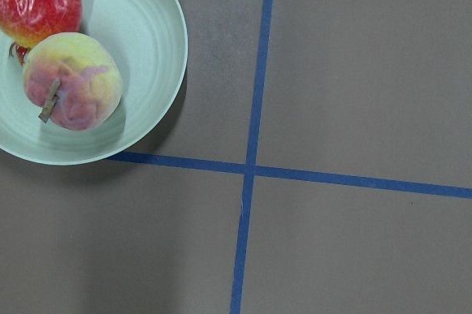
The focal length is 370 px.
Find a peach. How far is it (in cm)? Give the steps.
Position in the image: (71, 58)
Opposite edges: (54, 98), (104, 49)
Span in the image = sqrt((104 - 54)**2 + (98 - 49)**2) = 70 px
Physical span ~ 6.2 cm
Distance = focal length * physical span / span in the image = 370 * 6.2 / 70 = 32.8 cm
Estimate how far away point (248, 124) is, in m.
0.39
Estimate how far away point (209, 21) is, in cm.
40.0
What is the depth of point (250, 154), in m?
0.39
